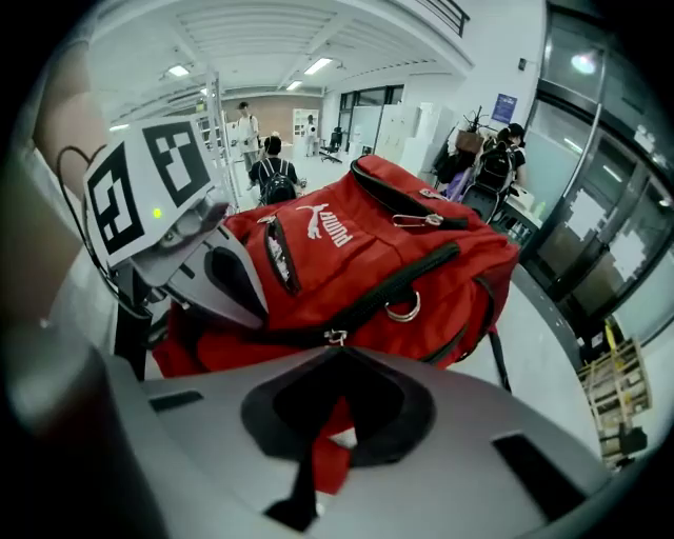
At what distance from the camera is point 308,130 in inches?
161.10

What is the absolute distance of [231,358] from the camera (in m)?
0.118

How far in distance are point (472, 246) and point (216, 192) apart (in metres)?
0.234

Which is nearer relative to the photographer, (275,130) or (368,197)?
(368,197)

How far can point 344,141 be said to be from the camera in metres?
4.140

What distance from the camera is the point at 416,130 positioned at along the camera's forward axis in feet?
6.682

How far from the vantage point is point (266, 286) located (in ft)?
0.535

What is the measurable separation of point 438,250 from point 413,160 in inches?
117.70

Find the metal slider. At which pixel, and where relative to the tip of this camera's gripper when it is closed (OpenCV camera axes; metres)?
(334, 337), offset (-0.001, 0.007, 0.022)

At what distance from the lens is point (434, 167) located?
2.144 m

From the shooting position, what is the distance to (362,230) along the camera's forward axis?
0.612 ft

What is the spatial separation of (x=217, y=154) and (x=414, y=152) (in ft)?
9.215

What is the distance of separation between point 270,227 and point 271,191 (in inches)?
53.99

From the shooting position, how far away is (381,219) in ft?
0.563

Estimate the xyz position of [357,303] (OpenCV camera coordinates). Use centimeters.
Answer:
(1.2, 3.0, 12.5)

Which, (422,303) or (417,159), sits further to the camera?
(417,159)

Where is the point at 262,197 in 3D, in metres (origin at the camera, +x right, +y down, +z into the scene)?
(-0.768, -0.665, 1.346)

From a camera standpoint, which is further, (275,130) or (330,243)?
(275,130)
